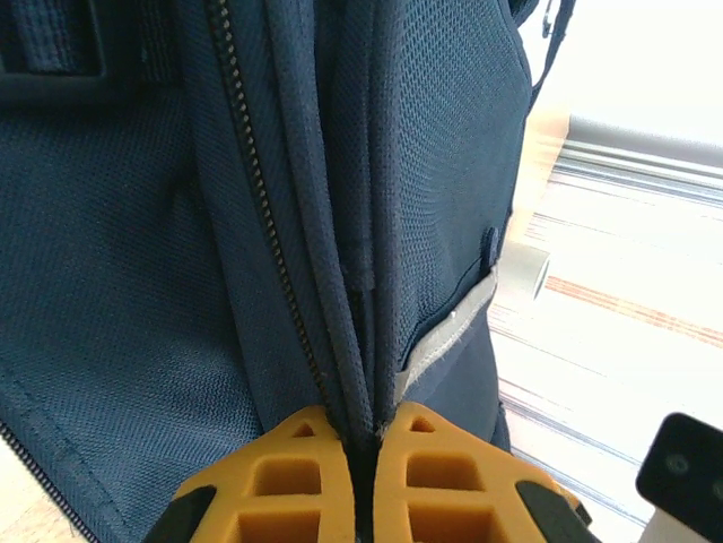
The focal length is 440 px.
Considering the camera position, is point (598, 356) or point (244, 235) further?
point (598, 356)

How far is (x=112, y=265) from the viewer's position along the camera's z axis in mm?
94

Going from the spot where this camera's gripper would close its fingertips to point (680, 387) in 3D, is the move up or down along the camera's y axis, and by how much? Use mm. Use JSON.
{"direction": "down", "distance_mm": 147}

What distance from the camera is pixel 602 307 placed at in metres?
0.742

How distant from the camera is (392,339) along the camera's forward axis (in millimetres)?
78

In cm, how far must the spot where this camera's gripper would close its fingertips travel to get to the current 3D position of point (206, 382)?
4.6

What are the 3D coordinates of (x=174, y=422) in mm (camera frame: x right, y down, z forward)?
(-47, 40, 114)

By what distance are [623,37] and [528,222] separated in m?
0.293

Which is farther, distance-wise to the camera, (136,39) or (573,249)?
(573,249)

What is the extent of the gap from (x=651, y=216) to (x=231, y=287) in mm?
856

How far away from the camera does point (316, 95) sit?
0.222 ft

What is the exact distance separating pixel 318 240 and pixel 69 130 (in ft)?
0.167

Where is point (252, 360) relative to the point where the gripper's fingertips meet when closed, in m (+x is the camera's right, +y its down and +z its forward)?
(-0.025, -0.013, 0.009)

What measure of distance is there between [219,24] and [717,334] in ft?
2.776

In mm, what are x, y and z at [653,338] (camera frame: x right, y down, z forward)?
(476, 112, 699)

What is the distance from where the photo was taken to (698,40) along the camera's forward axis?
0.582 m

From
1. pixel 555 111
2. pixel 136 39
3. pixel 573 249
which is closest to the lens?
pixel 136 39

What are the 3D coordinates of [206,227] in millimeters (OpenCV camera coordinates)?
(-35, -9, 101)

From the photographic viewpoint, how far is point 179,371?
0.111 metres

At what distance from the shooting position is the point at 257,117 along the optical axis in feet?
0.209

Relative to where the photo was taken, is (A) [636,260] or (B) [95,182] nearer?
(B) [95,182]

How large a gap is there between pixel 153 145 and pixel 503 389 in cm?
77.0

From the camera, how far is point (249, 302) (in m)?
0.092

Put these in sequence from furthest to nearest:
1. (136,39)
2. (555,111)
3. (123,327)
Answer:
(555,111) → (123,327) → (136,39)

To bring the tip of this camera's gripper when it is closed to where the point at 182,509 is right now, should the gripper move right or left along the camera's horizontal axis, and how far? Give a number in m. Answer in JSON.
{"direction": "left", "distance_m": 0.024}

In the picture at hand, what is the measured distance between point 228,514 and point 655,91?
862 mm

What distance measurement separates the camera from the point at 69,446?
97 mm
